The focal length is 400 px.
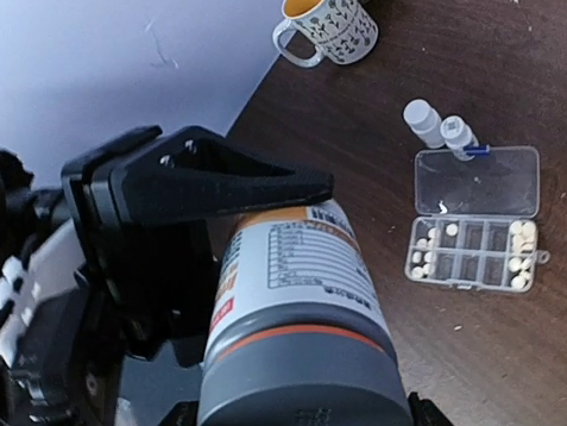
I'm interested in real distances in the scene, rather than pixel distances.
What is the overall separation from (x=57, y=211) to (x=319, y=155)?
40.3 cm

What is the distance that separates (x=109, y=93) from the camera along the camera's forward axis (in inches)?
24.17

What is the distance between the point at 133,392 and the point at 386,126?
0.620 meters

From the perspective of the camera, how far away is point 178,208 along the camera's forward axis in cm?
14.2

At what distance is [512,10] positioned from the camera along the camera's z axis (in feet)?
1.306

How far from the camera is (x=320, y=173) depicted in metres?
0.154

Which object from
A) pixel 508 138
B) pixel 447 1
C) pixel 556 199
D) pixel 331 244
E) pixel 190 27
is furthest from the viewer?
pixel 190 27

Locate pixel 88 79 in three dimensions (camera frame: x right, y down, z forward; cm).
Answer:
(-32.0, -21.6, 58.2)

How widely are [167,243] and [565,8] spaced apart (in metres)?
0.489

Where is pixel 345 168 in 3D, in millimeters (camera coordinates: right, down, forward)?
(78, -56, 503)

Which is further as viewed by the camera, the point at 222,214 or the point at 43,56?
the point at 43,56

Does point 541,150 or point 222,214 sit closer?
point 222,214

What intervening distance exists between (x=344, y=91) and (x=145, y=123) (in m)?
0.354

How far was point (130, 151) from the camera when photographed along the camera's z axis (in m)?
0.166

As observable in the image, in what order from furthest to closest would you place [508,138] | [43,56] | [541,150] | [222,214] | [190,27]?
[190,27] > [43,56] > [508,138] > [541,150] > [222,214]

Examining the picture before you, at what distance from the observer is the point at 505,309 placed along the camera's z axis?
1.060 feet

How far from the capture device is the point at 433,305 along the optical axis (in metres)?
0.374

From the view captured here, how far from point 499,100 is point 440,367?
0.941 ft

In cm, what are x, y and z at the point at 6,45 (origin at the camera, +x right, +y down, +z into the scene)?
(-42.5, -25.1, 47.9)

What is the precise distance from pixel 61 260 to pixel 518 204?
374 mm

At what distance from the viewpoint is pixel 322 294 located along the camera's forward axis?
96 mm

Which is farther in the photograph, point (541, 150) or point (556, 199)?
point (541, 150)

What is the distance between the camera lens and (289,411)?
0.242 feet
